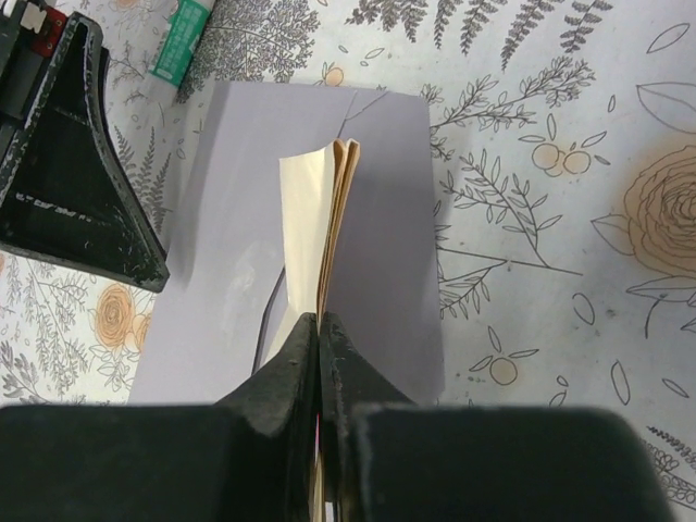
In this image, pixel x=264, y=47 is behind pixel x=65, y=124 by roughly 2.3 inches.
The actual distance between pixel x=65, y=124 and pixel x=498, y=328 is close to 7.6 inches.
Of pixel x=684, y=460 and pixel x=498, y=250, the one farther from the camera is pixel x=498, y=250.
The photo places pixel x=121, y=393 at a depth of 10.6 inches.
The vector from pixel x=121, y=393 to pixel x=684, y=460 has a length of 10.5 inches.
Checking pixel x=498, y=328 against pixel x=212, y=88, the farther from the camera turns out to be pixel x=212, y=88.
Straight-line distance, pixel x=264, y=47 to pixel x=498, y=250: 6.6 inches.
